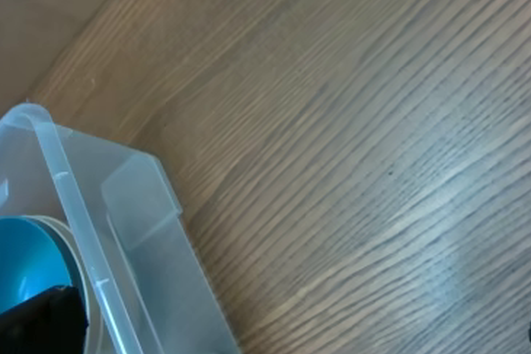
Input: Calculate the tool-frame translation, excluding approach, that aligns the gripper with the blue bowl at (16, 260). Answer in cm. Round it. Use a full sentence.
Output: To line the gripper up with the blue bowl at (16, 260) in its own frame, it should move 27 cm left and 21 cm down.
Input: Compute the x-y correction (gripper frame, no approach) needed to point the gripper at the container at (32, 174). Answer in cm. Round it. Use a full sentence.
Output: The sideways and vertical offset from the gripper's axis to the container at (32, 174) is 23 cm left and 12 cm down.
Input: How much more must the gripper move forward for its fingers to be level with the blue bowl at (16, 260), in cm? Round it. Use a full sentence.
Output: The along-axis distance from the fingertips to the blue bowl works out to 27 cm.
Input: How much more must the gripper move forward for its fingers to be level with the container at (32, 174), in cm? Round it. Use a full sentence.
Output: The along-axis distance from the fingertips to the container works out to 28 cm.
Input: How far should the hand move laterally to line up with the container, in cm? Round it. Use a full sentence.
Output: Measured left/right from the fingertips, the container sits 23 cm left.
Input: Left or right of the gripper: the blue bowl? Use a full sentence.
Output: Measured against the claw, the blue bowl lies left.
